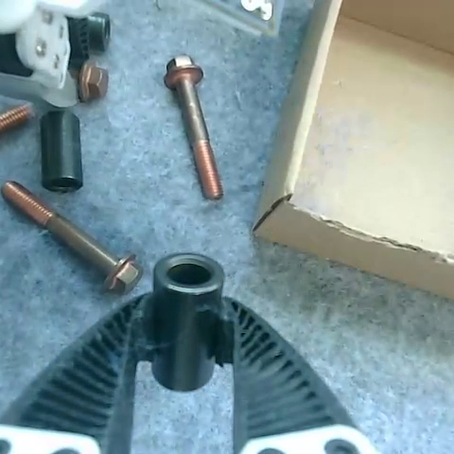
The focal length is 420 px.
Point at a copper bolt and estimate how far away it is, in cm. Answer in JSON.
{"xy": [122, 271], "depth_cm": 18.3}
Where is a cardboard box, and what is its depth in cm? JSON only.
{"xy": [382, 179], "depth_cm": 22.8}
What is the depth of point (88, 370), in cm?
9.1
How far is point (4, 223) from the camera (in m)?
0.194
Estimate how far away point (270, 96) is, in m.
0.236
